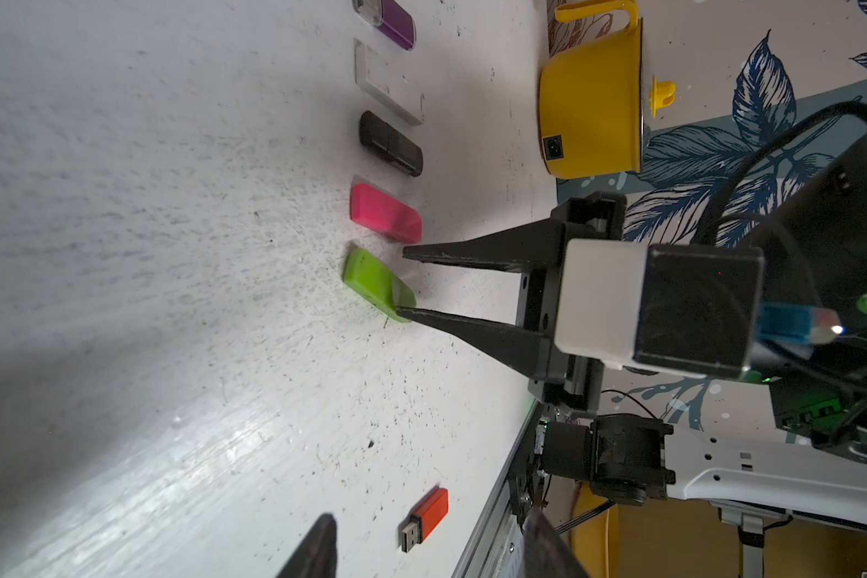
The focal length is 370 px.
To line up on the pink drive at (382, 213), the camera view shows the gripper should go up.
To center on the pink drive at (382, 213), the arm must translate left.
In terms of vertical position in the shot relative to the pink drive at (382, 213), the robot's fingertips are further down.
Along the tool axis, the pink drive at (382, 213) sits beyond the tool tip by 137 millimeters.
